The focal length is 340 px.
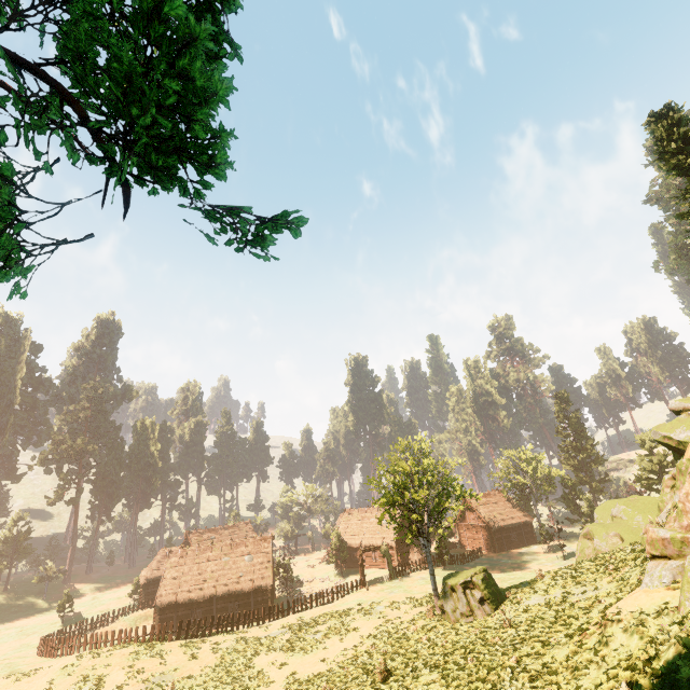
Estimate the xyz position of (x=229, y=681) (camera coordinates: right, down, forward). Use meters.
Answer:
(-7.26, 21.10, 21.61)

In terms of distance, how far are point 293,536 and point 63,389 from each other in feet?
203

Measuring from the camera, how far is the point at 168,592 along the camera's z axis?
3797cm

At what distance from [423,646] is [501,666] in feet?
23.9

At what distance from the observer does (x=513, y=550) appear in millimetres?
50500

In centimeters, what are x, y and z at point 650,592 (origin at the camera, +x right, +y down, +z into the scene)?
(999, 809, 1128)

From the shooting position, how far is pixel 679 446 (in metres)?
18.7

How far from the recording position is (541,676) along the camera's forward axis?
37.8ft

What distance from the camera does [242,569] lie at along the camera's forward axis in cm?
4056

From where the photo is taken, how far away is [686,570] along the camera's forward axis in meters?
9.38

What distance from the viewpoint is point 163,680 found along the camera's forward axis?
71.5 ft

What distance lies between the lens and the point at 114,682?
2155 cm

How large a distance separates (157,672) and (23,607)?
1869 inches

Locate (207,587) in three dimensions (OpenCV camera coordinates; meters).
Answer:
(-15.41, 27.14, 38.69)

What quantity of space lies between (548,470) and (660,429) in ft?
132

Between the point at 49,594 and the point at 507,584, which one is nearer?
the point at 507,584

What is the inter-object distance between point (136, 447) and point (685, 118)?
314ft

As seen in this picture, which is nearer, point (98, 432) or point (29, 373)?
point (98, 432)

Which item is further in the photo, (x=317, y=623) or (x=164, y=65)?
(x=317, y=623)

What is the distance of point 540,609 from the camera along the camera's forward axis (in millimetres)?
17766

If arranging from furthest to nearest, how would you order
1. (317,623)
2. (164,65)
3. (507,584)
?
(507,584)
(317,623)
(164,65)

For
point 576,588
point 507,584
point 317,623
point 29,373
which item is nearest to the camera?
point 576,588

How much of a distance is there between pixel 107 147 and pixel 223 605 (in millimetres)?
47258
